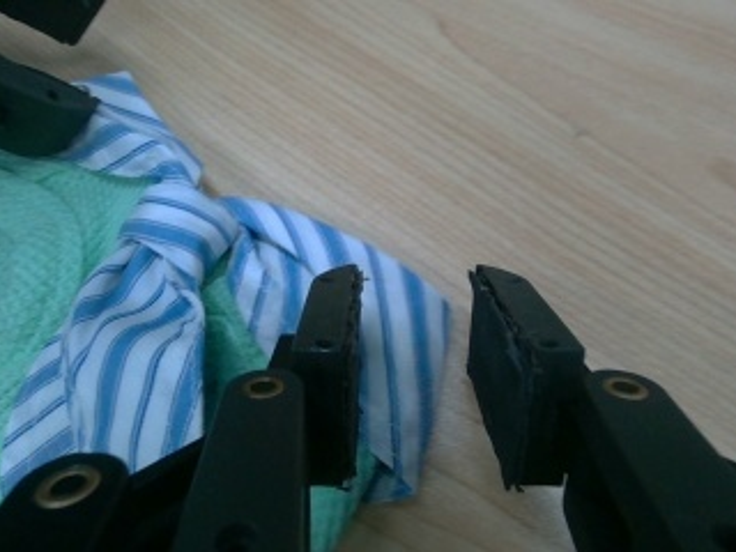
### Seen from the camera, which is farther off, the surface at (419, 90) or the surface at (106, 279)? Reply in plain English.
That would be the surface at (419, 90).

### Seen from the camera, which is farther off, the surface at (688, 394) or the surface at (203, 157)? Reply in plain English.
That would be the surface at (203, 157).

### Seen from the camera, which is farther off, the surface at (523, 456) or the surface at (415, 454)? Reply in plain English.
That would be the surface at (415, 454).

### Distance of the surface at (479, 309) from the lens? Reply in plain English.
Its depth is about 0.091 m.

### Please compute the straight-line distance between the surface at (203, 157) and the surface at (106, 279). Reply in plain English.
I get 0.059 m.

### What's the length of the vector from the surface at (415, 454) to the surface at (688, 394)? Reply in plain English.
Estimated: 0.063 m.

